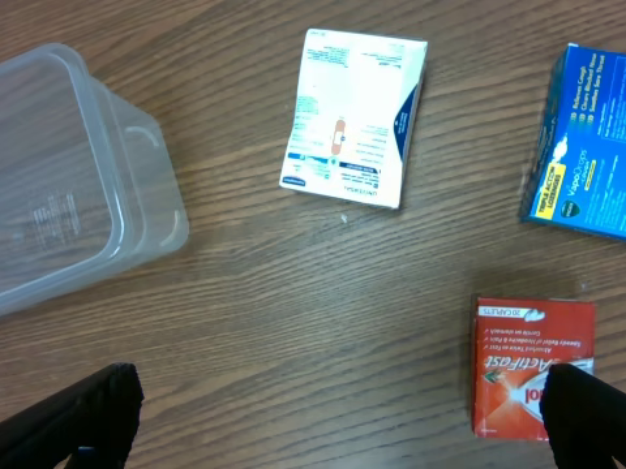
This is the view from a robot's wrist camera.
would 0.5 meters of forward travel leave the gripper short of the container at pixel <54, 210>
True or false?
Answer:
false
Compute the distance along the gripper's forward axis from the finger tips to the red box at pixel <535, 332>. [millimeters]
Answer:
It's 141 millimeters.
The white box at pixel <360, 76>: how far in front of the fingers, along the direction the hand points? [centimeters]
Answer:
22.2 centimeters forward.
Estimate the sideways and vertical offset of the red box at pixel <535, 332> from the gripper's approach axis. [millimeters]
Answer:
To line the gripper up with the red box at pixel <535, 332> in its own frame, it should move 123 millimeters right and 94 millimeters down.
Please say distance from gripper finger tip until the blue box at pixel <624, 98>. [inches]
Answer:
Roughly 10.5 inches.
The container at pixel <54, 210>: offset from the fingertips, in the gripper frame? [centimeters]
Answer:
It's 23.7 centimeters left, 5.8 centimeters down and 25.3 centimeters forward in the gripper's frame.
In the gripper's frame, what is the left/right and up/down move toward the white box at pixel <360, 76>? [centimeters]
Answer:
Aligning the claw with the white box at pixel <360, 76> in gripper coordinates takes 1.5 centimeters right and 5.0 centimeters up.
